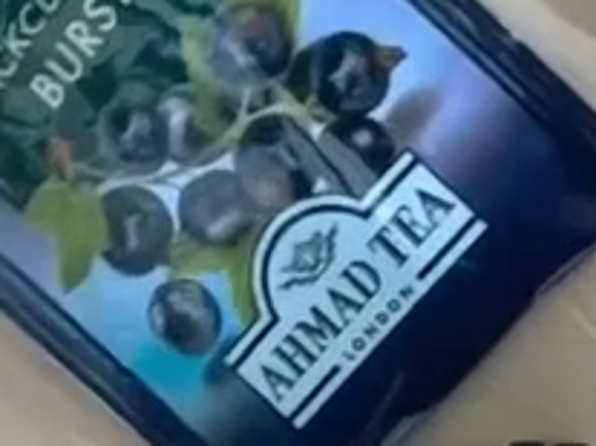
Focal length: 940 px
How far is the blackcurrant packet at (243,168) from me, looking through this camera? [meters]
0.110 m
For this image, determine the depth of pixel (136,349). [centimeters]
11.8 cm
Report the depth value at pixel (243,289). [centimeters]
11.2 cm
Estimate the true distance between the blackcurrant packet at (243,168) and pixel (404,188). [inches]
0.7 in
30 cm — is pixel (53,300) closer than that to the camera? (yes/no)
Yes
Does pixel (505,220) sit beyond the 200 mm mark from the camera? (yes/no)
No
